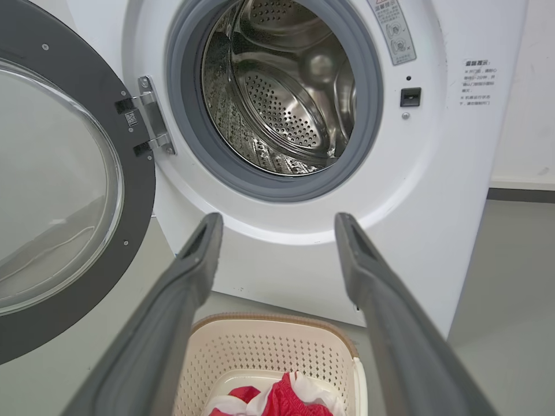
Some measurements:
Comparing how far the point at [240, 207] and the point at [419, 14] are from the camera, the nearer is the point at [419, 14].
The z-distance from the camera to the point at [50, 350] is 68.9 cm.
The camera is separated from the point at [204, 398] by 50.9 cm.
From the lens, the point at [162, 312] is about 7.0 cm away.
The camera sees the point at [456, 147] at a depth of 33.8 cm.
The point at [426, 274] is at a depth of 45.7 cm.
